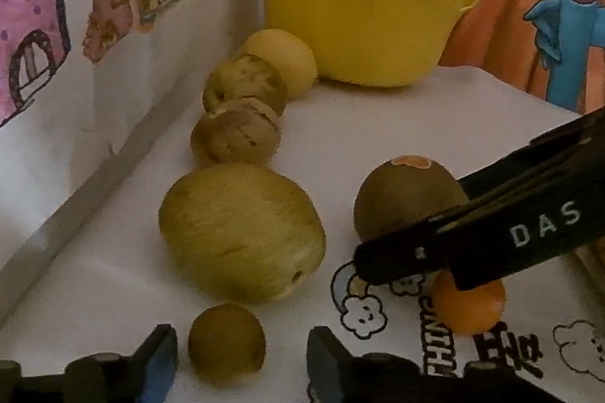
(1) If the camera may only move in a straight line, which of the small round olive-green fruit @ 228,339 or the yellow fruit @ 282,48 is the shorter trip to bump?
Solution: the small round olive-green fruit
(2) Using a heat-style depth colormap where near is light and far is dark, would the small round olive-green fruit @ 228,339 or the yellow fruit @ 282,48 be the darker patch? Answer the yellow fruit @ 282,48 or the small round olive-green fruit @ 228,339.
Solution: the yellow fruit
